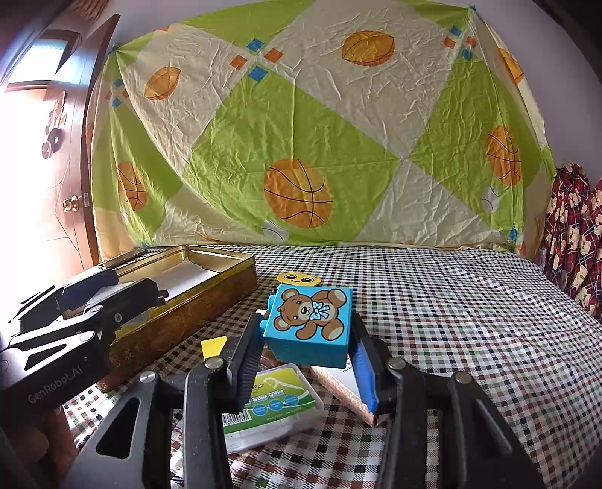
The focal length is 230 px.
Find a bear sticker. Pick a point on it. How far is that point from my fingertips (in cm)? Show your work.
Where the fingertips would meet: pixel (305, 322), depth ≈ 12.9 cm
Bear sticker: pixel (300, 309), depth ≈ 10.5 cm
Ahead = object depth - fingertip depth = 10.5 - 12.9 = -2.4 cm
Right of the fingertips ≈ -0.3 cm
Down from the fingertips ≈ -1.3 cm
Distance = √(ahead² + right² + down²) = √((-2.4)² + (-0.3)² + (-1.3)²) = 2.7 cm
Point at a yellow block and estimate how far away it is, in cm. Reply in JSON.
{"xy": [212, 347], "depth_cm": 17.6}
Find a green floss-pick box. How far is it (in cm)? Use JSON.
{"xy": [283, 406], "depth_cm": 12.5}
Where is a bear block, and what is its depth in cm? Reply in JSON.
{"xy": [306, 328], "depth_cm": 9.7}
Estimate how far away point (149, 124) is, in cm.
46.2
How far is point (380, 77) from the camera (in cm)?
38.1
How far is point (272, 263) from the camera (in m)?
0.46
